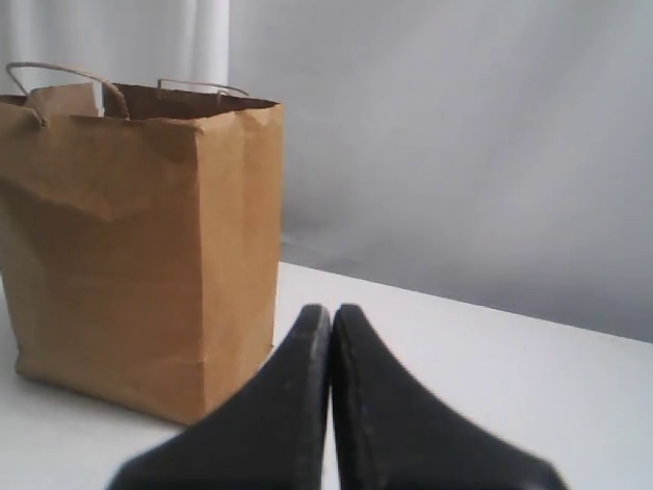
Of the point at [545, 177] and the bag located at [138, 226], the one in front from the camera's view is the bag located at [138, 226].
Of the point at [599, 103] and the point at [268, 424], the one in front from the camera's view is the point at [268, 424].
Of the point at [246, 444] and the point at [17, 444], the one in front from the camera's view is the point at [246, 444].
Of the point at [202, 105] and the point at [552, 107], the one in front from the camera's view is the point at [202, 105].
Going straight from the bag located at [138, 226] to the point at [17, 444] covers 214 millimetres.
